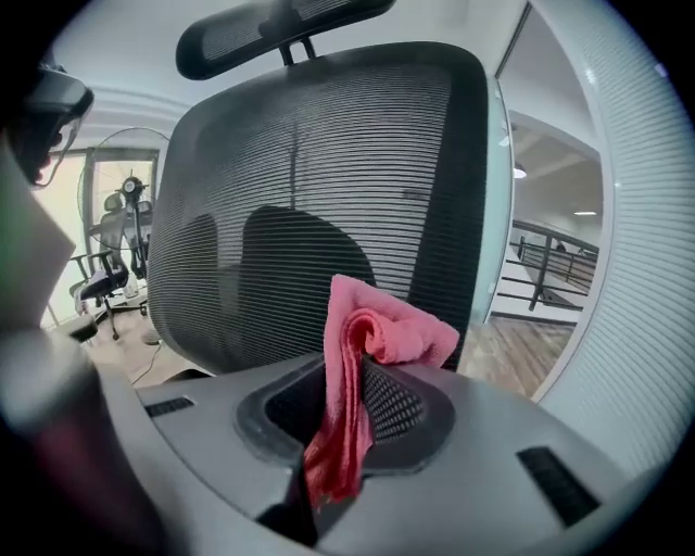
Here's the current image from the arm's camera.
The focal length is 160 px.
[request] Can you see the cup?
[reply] No
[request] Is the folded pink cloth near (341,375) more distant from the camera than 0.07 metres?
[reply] Yes
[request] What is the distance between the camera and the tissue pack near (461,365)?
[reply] I can't tell, because I don't see any tissue pack.
